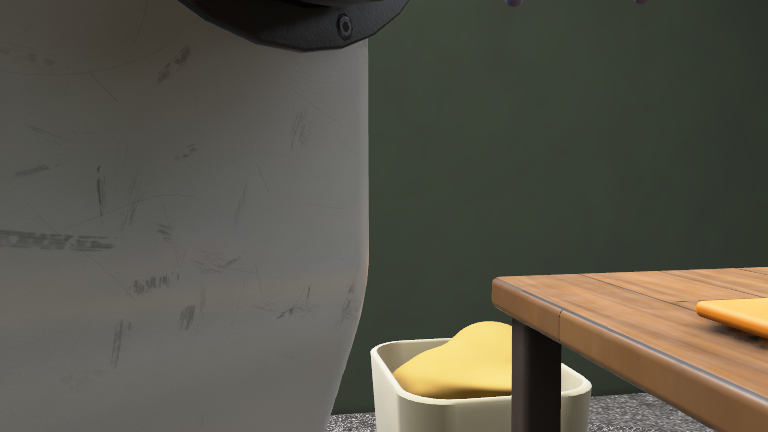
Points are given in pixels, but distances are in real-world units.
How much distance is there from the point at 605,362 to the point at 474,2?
2199 millimetres

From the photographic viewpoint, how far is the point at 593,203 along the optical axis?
286.4 centimetres

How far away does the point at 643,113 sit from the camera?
2.879 metres

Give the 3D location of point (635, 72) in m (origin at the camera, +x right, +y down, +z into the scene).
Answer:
(1.021, -0.583, 2.860)

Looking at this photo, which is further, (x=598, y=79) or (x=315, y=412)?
(x=598, y=79)

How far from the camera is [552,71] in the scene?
2.794 meters

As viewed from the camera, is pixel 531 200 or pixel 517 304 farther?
pixel 531 200

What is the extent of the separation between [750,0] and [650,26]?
0.470 metres

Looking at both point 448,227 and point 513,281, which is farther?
point 448,227

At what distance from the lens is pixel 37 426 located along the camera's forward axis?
0.106 meters

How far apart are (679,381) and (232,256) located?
58.4cm

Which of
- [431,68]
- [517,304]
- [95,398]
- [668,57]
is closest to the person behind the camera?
[95,398]

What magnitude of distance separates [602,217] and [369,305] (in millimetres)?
1019

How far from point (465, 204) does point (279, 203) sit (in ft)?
8.675

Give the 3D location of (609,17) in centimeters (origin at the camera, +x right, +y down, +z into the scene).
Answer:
(90.4, -79.6, 282.4)

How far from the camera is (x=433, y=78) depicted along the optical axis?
8.879ft

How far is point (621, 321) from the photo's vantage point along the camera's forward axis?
0.778 meters

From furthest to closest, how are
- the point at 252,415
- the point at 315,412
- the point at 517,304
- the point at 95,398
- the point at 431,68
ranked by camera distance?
the point at 431,68 → the point at 517,304 → the point at 315,412 → the point at 252,415 → the point at 95,398

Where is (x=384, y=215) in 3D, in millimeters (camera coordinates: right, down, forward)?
(2, -2, 2706)

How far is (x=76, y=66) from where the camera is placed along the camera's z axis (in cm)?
10.4

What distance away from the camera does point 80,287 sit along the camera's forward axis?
0.348 feet

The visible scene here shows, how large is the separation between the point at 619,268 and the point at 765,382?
2443 mm

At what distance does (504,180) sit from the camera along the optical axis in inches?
109.71
